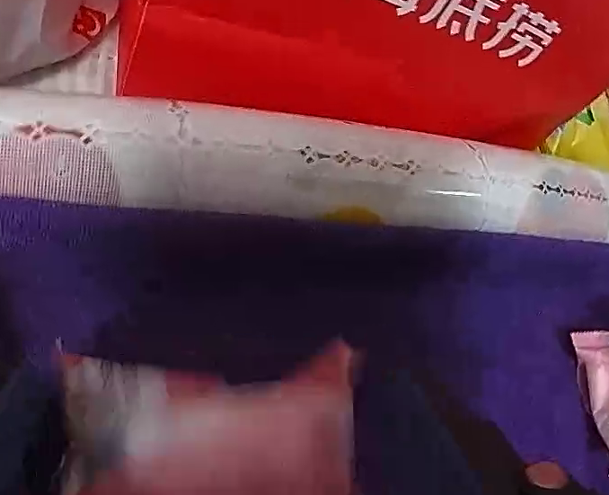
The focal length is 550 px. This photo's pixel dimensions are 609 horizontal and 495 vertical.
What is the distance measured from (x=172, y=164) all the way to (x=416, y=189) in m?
0.088

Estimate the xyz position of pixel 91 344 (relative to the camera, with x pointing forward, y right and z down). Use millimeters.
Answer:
(143, -58, 27)

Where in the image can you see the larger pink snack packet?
(216, 483)

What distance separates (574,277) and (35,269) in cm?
23.4

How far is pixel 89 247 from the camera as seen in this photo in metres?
0.138

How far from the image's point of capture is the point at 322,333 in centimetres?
18.0

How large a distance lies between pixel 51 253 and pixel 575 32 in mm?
217

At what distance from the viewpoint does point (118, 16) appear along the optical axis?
0.225m

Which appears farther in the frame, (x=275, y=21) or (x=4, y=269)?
(x=275, y=21)

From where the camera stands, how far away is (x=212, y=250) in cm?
15.6

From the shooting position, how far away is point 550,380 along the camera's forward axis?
22.6 cm

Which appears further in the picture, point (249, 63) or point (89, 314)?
point (249, 63)

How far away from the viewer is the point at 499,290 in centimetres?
22.8

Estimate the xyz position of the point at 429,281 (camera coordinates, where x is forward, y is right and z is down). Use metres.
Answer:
(0.206, 0.048, 0.013)

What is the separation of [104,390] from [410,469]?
7.0cm

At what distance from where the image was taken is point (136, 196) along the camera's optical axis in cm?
14.4

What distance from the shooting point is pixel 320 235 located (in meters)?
0.172

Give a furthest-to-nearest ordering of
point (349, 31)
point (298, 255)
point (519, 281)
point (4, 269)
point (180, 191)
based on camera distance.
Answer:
point (519, 281) → point (349, 31) → point (298, 255) → point (180, 191) → point (4, 269)
